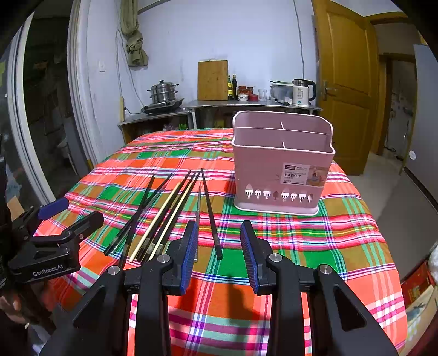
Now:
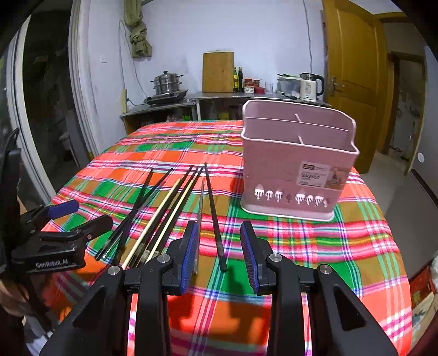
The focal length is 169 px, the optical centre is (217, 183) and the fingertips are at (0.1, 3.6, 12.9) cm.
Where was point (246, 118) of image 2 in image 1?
[236, 128]
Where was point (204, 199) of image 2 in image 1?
[202, 200]
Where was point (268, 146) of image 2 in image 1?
[254, 151]
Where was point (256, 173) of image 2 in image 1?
[245, 175]
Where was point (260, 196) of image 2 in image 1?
[250, 195]
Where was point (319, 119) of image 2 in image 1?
[301, 125]
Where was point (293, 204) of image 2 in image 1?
[280, 201]
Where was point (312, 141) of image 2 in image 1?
[293, 145]
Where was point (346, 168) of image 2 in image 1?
[324, 167]
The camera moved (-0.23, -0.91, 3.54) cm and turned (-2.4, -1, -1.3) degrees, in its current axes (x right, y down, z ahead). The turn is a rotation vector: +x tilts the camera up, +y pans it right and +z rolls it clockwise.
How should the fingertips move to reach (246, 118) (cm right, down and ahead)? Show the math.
In image 1: (236, 128)
Lens distortion: small
With the camera's turn undone = (236, 128) rotated by (2.4, 1, 1.3) degrees = (241, 120)
Shift in x = 241 − 246 = -5 px, too small to triangulate
Depth by eye ≈ 20.0 cm
Right of the camera ≈ 3.7 cm
Down from the camera ≈ -8.2 cm
Offset = (right, down, depth) − fingertips = (3.7, -8.2, 20.0) − (0.1, 3.6, 12.9) = (3.6, -11.8, 7.1) cm
Between the fingers? no
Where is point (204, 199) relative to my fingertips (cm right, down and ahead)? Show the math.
In image 1: (202, 200)
Lens distortion: small
With the camera's turn undone = (202, 200) rotated by (2.4, 1, 1.3) degrees = (205, 193)
Shift in y = 193 − 199 = -6 px, too small to triangulate
Depth by eye ≈ 26.4 cm
Right of the camera = (x − centre x) × depth / focal length = (204 − 217) × 26.4 / 169 = -2.0 cm
Down from the camera = (y − centre y) × depth / focal length = (199 − 183) × 26.4 / 169 = 2.5 cm
Offset = (right, down, depth) − fingertips = (-2.0, 2.5, 26.4) − (0.1, 3.6, 12.9) = (-2.1, -1.1, 13.5) cm
Between the fingers? no
